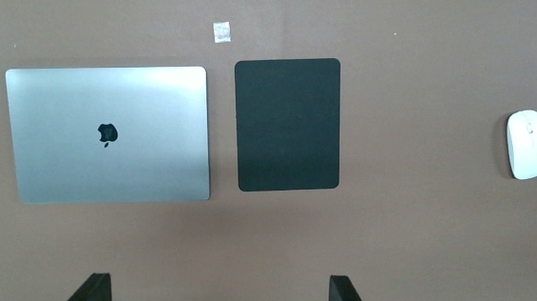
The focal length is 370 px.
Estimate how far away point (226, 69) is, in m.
0.568
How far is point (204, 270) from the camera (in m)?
0.625
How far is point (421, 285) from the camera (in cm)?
63.7
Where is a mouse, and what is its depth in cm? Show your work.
Pixel: (526, 128)
Edges: (526, 110), (526, 178)
Size in pixels = 178 − 110 = 68 px
Actual size ≈ 11.1 cm
Depth = focal length × actual size / size in pixels = 370 × 11.1 / 68 = 60.4 cm
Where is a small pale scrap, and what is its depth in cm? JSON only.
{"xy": [220, 28], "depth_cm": 55.7}
